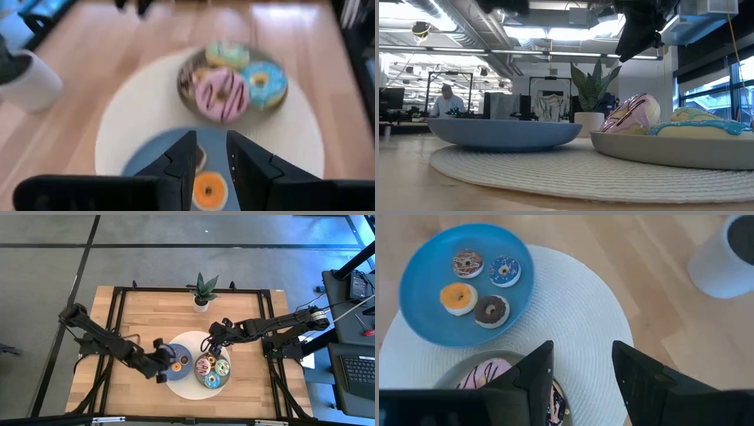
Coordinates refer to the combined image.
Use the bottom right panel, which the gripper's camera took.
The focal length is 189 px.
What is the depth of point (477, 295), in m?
0.289
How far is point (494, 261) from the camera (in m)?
0.297
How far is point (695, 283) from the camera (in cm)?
29.8
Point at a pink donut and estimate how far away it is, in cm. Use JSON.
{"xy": [490, 373], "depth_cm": 22.2}
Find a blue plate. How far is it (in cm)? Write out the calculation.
Location: (419, 303)
Edge pixels: (400, 285), (533, 285)
Apparent size = 533 - 400 = 133 px
Real size: about 20.5 cm
Depth = focal length * real size / apparent size = 189 * 20.5 / 133 = 29.1 cm
